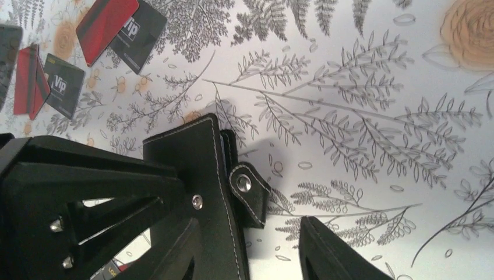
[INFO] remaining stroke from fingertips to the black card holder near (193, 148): 7.1cm
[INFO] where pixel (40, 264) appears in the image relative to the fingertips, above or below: Below
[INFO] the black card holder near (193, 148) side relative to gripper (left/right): Left
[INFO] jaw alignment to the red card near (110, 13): Left 14.0cm / up 8.1cm
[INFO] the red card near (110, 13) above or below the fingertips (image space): Above
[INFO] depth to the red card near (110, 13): 23.9cm
